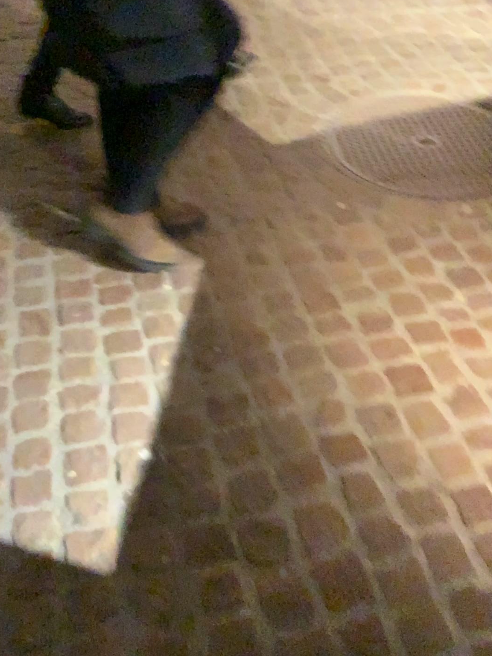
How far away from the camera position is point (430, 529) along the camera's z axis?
152 cm

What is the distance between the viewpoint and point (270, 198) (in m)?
2.37

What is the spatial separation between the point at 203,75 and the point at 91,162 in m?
0.96

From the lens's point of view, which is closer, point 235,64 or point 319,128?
point 235,64

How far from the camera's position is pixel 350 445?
1.67m

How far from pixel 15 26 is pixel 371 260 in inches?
82.0

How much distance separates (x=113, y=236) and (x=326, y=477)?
96 cm

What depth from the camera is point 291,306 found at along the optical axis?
2.00 m

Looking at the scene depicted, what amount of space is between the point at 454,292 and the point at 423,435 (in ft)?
1.75

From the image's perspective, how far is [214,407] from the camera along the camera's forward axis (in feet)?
5.72

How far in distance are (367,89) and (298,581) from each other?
214cm

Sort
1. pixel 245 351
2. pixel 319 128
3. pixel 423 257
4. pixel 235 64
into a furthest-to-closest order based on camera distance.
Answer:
pixel 319 128, pixel 423 257, pixel 245 351, pixel 235 64

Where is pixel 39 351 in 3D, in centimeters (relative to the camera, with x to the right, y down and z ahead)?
(-51, 6, 185)

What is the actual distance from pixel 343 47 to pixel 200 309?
181 centimetres

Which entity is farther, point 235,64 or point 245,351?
point 245,351

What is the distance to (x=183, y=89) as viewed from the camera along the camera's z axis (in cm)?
164

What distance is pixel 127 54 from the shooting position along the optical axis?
5.07 ft

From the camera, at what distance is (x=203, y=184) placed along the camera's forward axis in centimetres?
240

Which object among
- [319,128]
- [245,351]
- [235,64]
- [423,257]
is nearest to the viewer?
[235,64]

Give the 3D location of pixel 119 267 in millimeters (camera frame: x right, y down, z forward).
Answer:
(-354, -169, 2085)

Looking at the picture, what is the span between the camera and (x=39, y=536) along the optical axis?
1489mm

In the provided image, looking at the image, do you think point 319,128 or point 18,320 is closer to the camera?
point 18,320

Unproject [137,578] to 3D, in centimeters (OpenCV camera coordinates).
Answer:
(-21, 48, 144)
